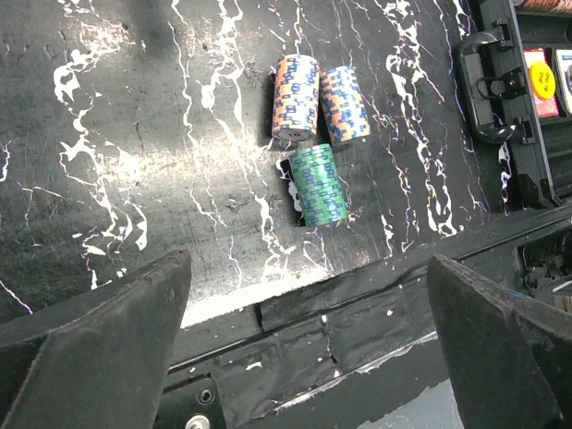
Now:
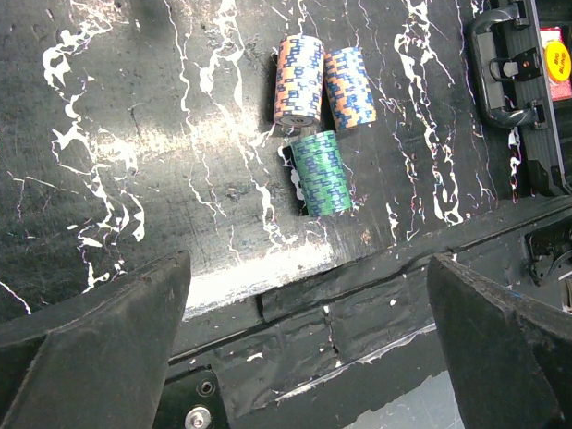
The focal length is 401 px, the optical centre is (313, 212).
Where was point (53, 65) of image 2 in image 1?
[63, 82]
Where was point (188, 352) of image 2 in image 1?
[188, 361]
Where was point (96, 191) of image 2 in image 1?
[101, 201]
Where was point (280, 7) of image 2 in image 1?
[277, 30]
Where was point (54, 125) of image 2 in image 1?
[62, 138]
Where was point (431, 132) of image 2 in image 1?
[423, 147]
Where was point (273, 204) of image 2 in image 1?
[271, 215]
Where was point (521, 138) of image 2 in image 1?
[510, 152]
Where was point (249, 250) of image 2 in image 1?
[249, 259]
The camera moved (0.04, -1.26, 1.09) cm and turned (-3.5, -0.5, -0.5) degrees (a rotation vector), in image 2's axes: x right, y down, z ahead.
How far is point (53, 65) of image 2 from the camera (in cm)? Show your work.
In image 1: (63, 82)
Lens distortion: small
Corrected for the turn = (63, 82) rotated by (3.5, 0.5, 0.5) degrees = (64, 53)
Disparity in y = 53 - 65 = -12 px
Pixels from centre = 53 - 212 = -159 px
Depth = (focal length * move down - pixels from centre * move ahead) / disparity = (401 * (-1.26) - (-159) * 1.09) / (-12) = (-505.26 - (-173.31)) / (-12) = -331.95 / (-12) = 27.7 cm
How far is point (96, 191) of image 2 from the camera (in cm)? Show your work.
In image 1: (101, 201)
Lens distortion: small
Corrected for the turn = (101, 201) rotated by (3.5, 0.5, 0.5) degrees = (105, 175)
Disparity in y = 175 - 191 = -16 px
Pixels from centre = 175 - 212 = -37 px
Depth = (focal length * move down - pixels from centre * move ahead) / disparity = (401 * (-1.26) - (-37) * 1.09) / (-16) = (-505.26 - (-40.33)) / (-16) = -464.93 / (-16) = 29.1 cm
